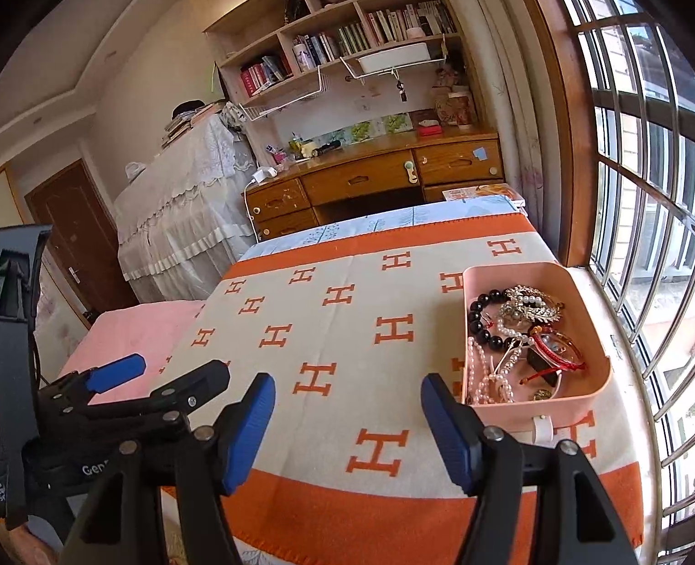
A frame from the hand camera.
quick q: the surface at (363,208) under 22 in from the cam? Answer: nope
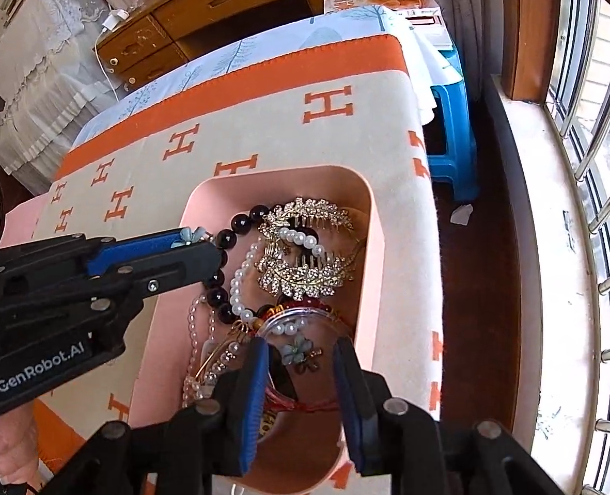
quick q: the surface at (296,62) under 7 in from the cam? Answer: nope
